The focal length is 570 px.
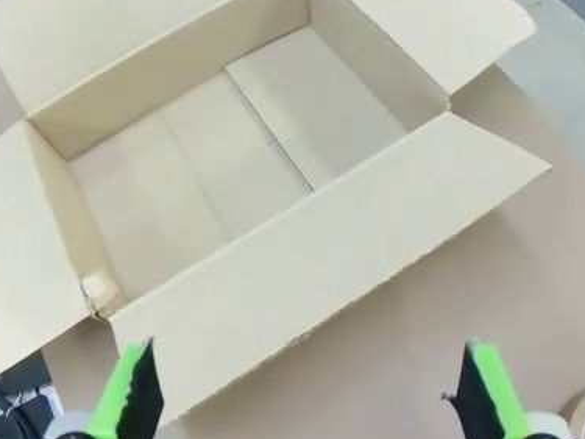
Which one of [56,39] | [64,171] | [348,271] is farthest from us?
[64,171]

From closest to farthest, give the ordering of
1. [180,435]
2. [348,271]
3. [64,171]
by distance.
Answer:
[348,271], [180,435], [64,171]

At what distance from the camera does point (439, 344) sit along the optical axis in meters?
0.486

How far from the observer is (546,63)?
1654 millimetres

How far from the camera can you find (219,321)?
41.0cm

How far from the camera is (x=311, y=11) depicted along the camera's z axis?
63.7 cm

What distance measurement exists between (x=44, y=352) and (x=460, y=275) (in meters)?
0.425

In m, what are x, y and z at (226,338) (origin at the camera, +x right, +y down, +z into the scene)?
(-0.048, 0.088, 0.401)

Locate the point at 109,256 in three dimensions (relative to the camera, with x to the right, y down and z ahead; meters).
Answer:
(-0.191, 0.040, 0.561)

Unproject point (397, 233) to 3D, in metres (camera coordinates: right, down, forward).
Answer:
(0.080, 0.011, 0.420)

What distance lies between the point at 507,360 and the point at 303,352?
18.8 cm

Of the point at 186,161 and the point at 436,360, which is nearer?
the point at 436,360

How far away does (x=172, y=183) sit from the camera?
59.0 centimetres

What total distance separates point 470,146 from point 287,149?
0.212m

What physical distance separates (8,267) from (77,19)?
262 millimetres

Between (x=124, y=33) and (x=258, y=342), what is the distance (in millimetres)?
355

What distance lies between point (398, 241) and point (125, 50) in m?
0.349

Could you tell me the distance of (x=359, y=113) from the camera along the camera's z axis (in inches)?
23.52

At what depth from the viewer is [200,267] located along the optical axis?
0.436m

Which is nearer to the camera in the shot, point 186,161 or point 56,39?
point 56,39

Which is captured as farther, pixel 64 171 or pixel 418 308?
pixel 64 171

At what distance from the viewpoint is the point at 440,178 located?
437mm

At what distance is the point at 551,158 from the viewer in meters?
0.546
